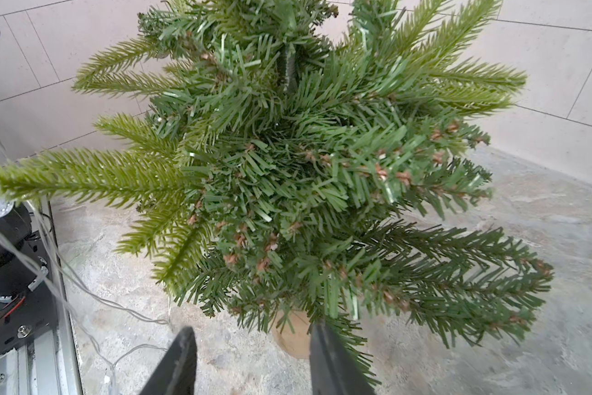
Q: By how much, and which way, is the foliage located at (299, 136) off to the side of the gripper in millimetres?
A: 23 right
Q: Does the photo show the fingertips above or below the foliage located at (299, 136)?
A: below
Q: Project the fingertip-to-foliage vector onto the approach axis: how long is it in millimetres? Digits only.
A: 94
